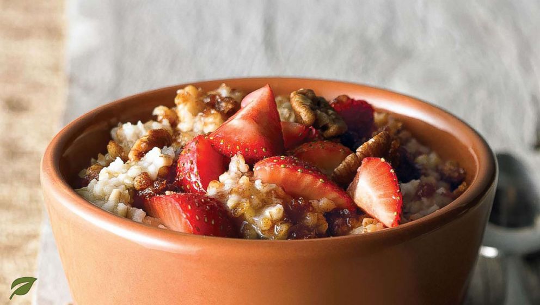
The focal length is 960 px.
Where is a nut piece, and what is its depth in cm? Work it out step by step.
Position in the image: (357, 157)
Opposite edges: (333, 180), (389, 134)
Apparent span = √((389 − 333)² + (180 − 134)²) = 72 px
Real span ≈ 2.2 cm
Depth = focal length × real span ÷ apparent span = 960 × 2.2 ÷ 72 = 29.3 cm
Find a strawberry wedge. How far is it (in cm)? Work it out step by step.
Position in the image: (301, 180)
Opposite edges: (256, 163), (355, 206)
Apparent span = √((355 − 256)² + (206 − 163)²) = 108 px
Real span ≈ 3.1 cm
Depth = focal length × real span ÷ apparent span = 960 × 3.1 ÷ 108 = 27.6 cm
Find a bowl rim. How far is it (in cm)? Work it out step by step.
Position in the image: (184, 239)
Opposite edges: (43, 190), (494, 177)
Apparent span = √((494 − 43)² + (190 − 177)²) = 451 px
Real span ≈ 12.3 cm
Depth = focal length × real span ÷ apparent span = 960 × 12.3 ÷ 451 = 26.2 cm
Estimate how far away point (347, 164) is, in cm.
29.1
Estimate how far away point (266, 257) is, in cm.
24.2
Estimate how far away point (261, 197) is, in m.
0.268
